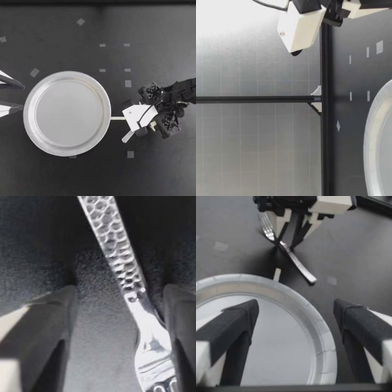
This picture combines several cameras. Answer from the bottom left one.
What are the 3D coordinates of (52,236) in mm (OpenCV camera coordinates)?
(-15, -19, 147)

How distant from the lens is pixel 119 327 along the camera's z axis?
0.16m

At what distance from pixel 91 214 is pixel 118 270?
2.1 cm

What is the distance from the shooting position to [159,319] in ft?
0.52

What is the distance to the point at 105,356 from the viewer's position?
166 millimetres

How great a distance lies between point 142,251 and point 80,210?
25 millimetres

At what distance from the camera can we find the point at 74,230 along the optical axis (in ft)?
0.48

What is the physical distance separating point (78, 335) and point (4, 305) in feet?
0.10

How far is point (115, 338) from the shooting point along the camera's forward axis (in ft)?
0.53

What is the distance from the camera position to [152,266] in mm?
151

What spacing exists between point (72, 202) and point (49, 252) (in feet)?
0.06

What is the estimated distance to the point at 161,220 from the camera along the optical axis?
0.14 metres

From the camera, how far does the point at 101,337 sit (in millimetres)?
163

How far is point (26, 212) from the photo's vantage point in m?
0.14

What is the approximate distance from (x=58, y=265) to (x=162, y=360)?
54 millimetres

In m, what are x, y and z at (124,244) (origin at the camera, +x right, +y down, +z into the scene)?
(0.009, -0.017, 0.146)

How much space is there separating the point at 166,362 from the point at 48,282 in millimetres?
55

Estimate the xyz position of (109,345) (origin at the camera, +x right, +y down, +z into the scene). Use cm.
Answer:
(0.4, 1.9, 16.4)
